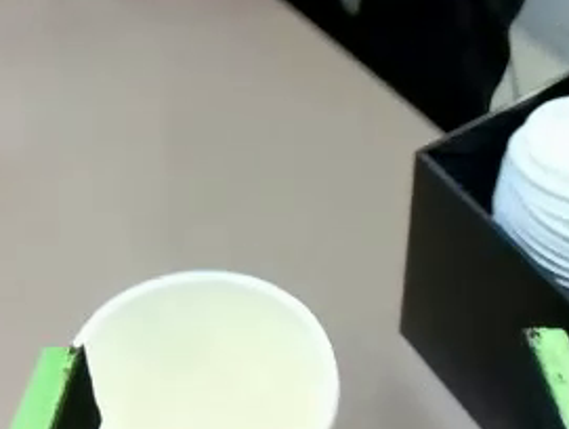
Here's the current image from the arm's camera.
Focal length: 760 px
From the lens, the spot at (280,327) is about 25.9 cm away.
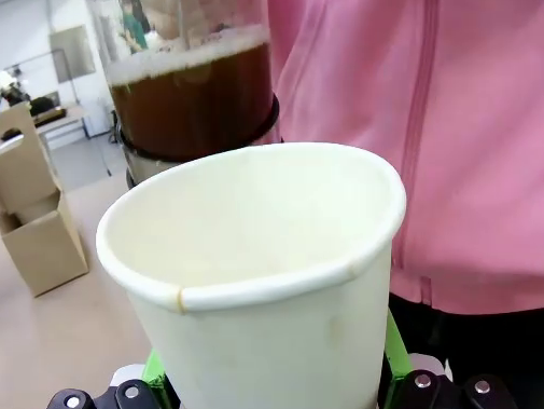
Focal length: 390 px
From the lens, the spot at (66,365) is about 31.2 cm away.
